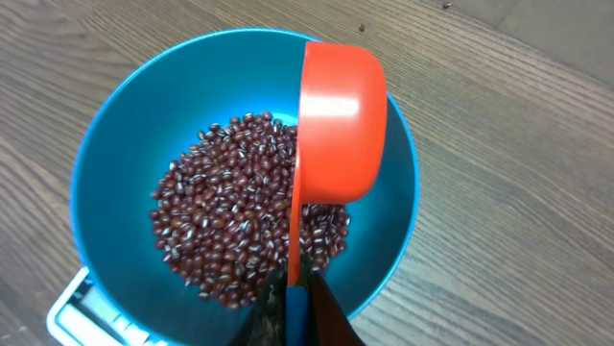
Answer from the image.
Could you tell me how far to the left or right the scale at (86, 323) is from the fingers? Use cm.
Best guess: 14.3 cm to the left.

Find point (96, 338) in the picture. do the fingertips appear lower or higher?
In the picture, the fingertips appear higher than point (96, 338).

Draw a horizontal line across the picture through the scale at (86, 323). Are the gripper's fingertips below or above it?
In the picture, the gripper's fingertips are above the scale at (86, 323).

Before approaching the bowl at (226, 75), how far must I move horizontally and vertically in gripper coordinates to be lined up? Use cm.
Aligning the claw with the bowl at (226, 75) in gripper coordinates takes 5.0 cm to the left and 4.5 cm up.

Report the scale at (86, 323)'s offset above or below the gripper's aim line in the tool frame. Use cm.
The gripper should go 10.3 cm down.

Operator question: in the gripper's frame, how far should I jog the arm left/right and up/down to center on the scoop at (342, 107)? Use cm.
The gripper should go 1.2 cm to the right and 4.9 cm up.

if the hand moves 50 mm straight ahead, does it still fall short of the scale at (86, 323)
yes

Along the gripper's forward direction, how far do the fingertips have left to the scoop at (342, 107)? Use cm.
2.6 cm in the pointing direction.

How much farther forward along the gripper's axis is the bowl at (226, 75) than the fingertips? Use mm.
Roughly 133 mm.

